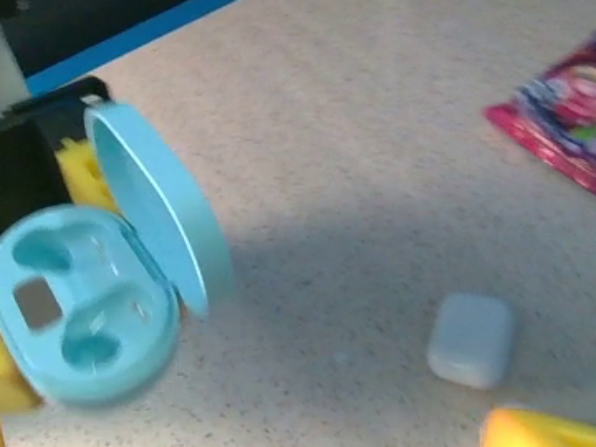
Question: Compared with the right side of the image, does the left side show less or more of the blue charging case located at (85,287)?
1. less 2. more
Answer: 2

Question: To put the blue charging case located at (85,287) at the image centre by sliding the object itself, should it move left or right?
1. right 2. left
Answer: 1

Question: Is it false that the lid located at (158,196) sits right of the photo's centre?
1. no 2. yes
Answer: 2

